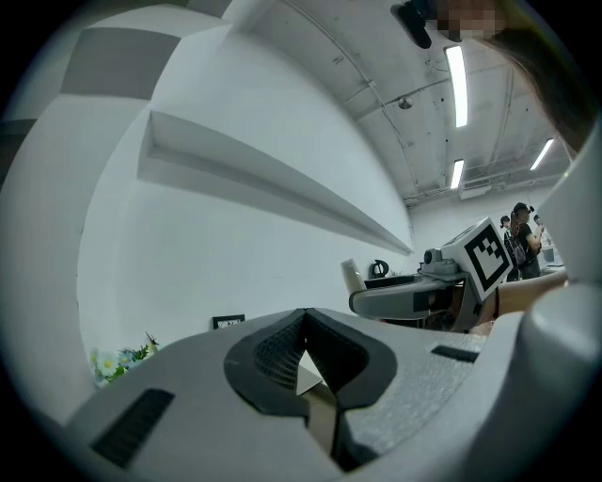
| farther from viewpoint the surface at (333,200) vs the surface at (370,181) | the surface at (370,181) |
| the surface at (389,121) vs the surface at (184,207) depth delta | 106.3 cm |
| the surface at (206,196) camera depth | 45.0 cm |
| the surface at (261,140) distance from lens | 45.8 cm |
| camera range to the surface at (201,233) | 42.6 cm |
